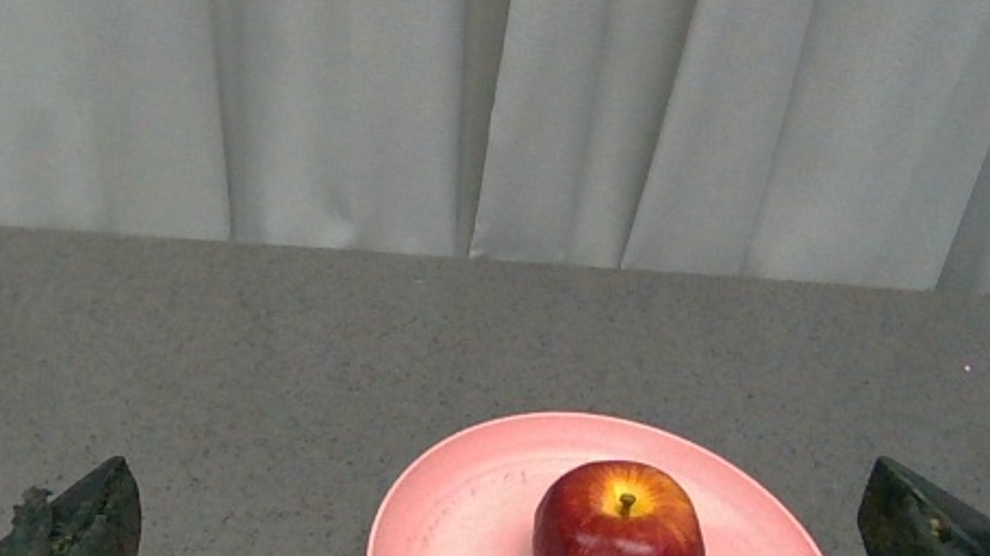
If this photo were flipped horizontally, would the apple appear on the right or left side of the gripper? left
Would a rule saying the gripper must be to the right of the apple, in the camera's view, be satisfied? no
